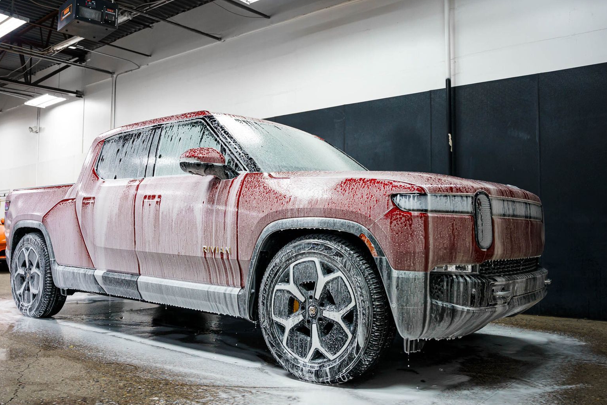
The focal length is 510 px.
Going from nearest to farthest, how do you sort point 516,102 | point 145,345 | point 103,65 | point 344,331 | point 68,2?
point 344,331 → point 145,345 → point 516,102 → point 68,2 → point 103,65

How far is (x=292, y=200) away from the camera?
2900 mm

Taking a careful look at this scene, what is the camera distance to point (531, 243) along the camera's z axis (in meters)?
3.09

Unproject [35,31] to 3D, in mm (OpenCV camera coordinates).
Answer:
(-6941, -4425, 13476)

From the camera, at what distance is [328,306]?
2765mm

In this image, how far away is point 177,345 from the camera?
3.84 m

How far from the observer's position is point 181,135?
3.82 m

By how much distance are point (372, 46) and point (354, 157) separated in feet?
5.70

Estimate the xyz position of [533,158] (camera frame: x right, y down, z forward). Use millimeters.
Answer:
(2779, -531, 6144)

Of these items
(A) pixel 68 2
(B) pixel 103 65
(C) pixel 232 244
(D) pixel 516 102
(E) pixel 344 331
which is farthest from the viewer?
(B) pixel 103 65

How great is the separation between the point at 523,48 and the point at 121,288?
5.49 m

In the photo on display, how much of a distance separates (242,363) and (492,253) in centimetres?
171

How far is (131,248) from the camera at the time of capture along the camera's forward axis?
3825 mm

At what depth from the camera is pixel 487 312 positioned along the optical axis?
8.45ft

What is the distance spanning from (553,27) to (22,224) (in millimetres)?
6316

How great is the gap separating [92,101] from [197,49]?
4.84m

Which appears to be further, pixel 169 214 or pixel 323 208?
pixel 169 214

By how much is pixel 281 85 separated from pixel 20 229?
5303mm

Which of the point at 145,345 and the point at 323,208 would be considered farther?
the point at 145,345

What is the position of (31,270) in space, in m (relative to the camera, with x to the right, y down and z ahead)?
(-2.61, 0.65, 4.90)

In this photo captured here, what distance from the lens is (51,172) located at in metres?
15.7

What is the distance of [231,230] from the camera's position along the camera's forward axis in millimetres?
3191

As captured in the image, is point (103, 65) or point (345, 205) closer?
point (345, 205)
